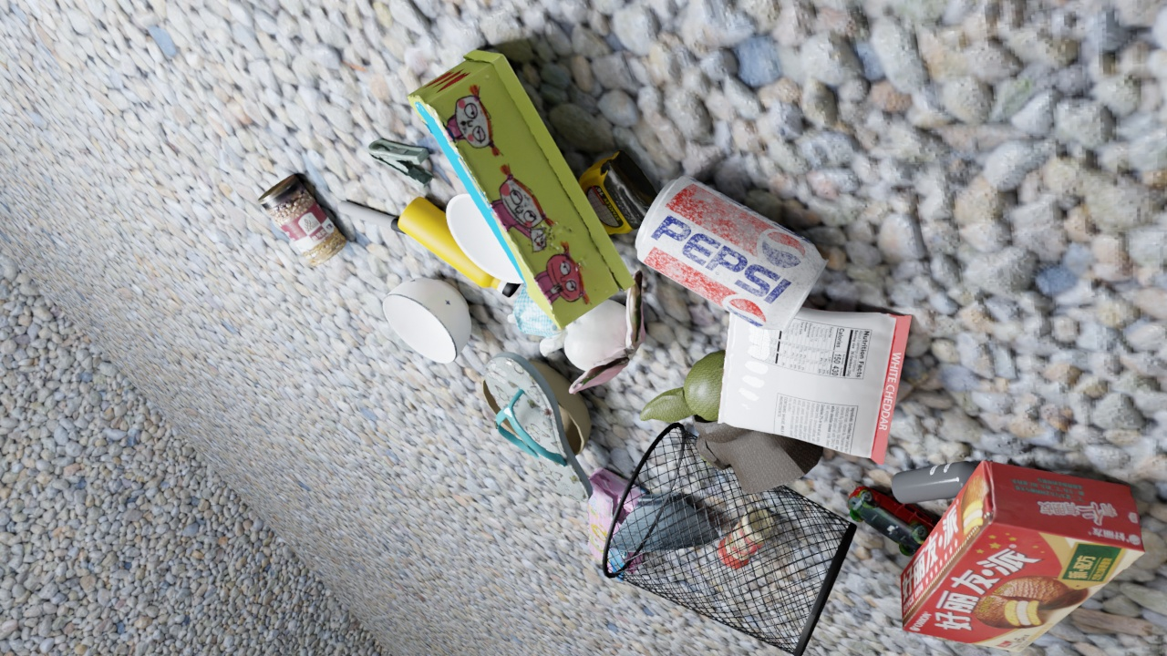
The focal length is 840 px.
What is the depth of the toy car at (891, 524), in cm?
81.8
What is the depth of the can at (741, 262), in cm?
66.0
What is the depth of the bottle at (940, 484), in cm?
73.5
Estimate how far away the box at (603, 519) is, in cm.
119.0
